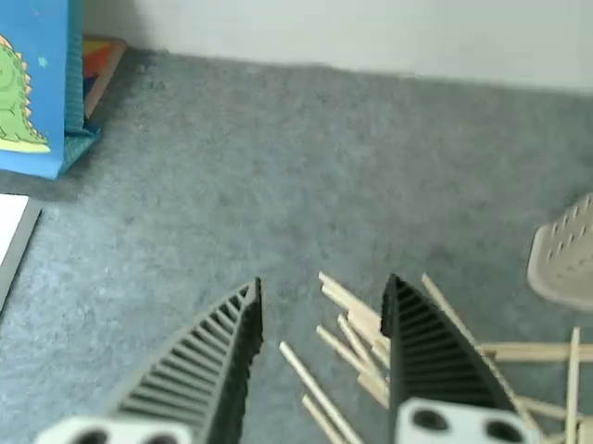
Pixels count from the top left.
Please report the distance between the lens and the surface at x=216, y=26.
Approximately 467 mm.
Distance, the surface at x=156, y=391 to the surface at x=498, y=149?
Approximately 432 mm.
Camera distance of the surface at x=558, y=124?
Approximately 442 mm.
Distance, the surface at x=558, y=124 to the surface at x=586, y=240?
Approximately 191 mm.
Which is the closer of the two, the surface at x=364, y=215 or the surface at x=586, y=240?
The surface at x=586, y=240.
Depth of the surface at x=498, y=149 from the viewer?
Approximately 430 mm.
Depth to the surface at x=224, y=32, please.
Approximately 472 mm.
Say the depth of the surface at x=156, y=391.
Approximately 86 mm.
